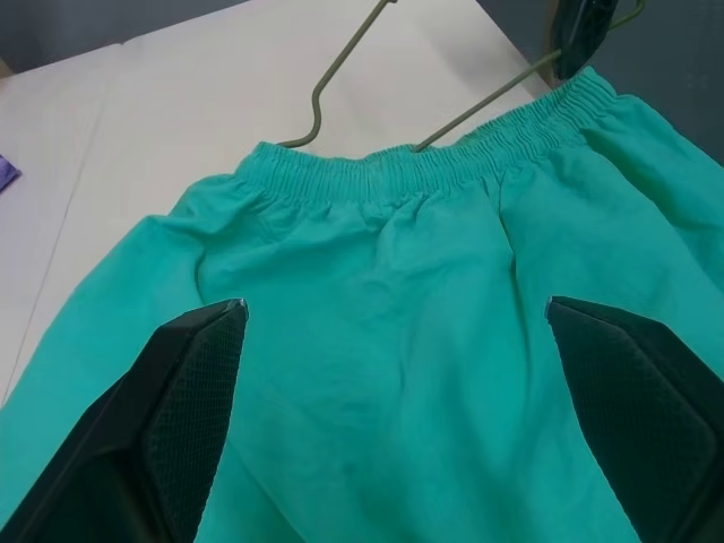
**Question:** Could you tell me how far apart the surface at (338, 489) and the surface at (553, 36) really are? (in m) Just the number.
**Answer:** 0.295

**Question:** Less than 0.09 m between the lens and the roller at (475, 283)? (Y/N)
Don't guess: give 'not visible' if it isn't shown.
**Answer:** not visible

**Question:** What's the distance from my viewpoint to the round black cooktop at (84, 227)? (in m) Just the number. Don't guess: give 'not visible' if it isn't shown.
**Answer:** not visible

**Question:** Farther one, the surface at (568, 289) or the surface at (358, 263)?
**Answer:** surface at (358, 263)

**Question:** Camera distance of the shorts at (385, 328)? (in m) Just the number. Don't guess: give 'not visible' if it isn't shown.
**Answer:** 0.209

